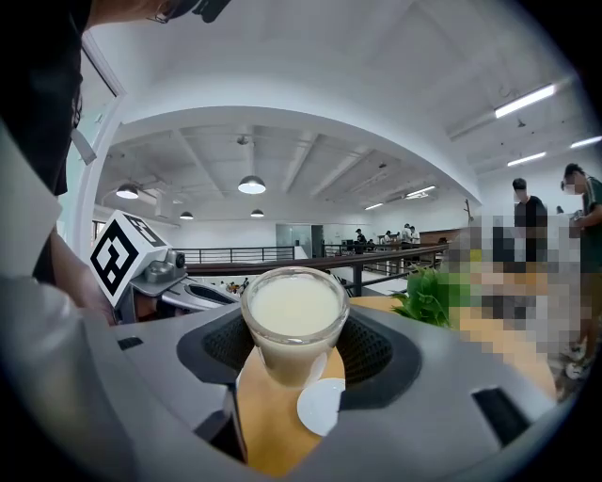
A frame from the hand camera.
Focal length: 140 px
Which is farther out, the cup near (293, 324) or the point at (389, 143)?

The point at (389, 143) is further.

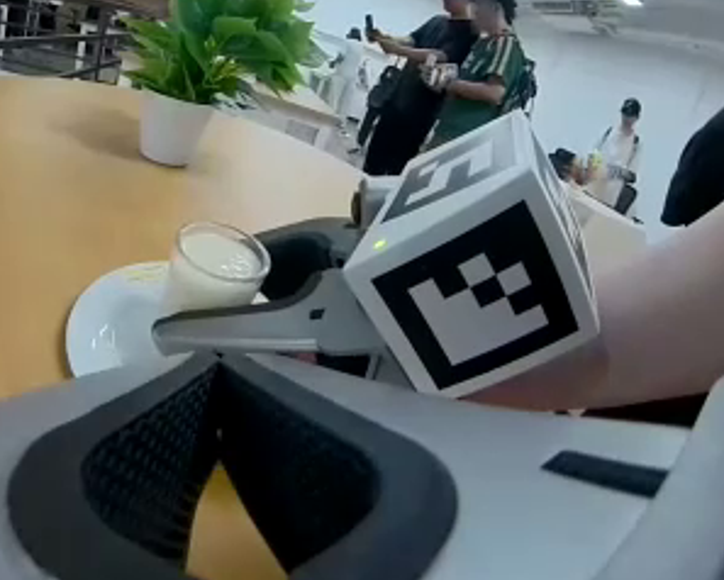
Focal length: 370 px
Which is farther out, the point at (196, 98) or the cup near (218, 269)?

The point at (196, 98) is further.

